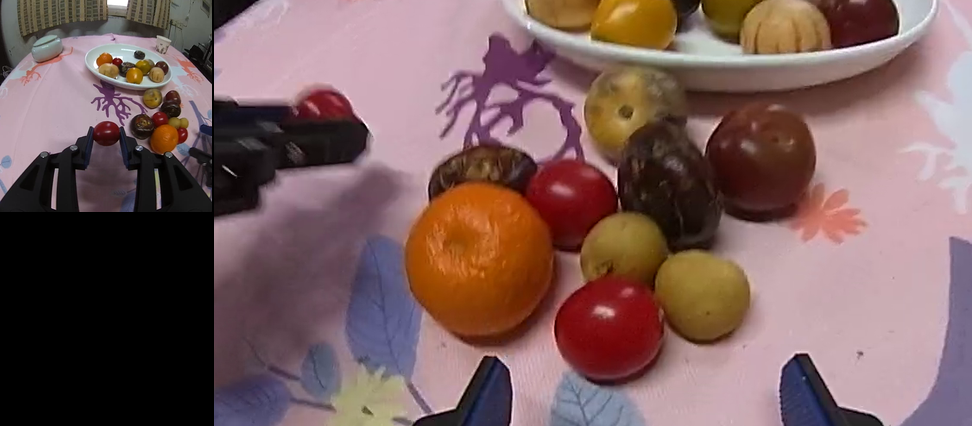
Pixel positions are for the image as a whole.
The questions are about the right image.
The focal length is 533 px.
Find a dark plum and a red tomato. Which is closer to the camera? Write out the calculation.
Dark plum: at (761, 160), depth: about 17.3 cm
Red tomato: at (609, 329), depth: about 14.0 cm
Depths: 14.0 < 17.3
Closer to the camera: red tomato
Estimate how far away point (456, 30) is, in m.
0.306
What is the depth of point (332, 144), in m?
0.163
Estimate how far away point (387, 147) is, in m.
0.236
